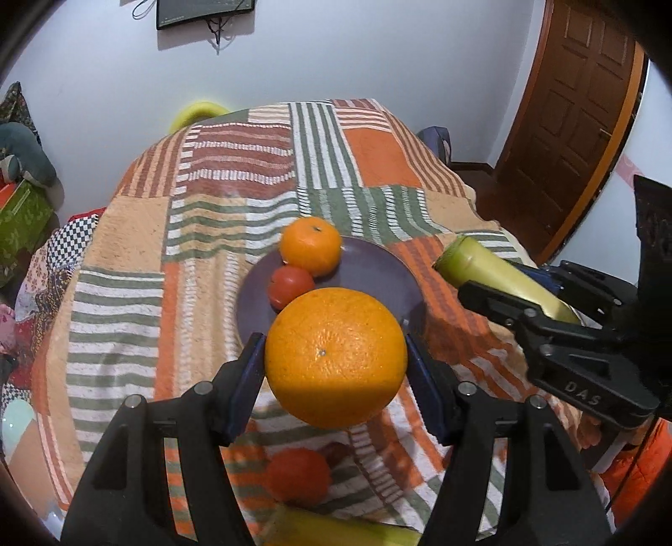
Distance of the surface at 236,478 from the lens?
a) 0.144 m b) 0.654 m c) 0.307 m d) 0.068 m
a
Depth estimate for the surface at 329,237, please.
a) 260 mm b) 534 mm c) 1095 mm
a
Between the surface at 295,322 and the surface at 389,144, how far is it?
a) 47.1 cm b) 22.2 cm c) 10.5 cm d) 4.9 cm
a
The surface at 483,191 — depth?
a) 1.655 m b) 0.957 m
a
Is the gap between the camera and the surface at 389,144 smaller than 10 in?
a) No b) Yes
a
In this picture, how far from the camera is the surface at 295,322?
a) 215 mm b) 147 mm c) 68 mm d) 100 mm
d
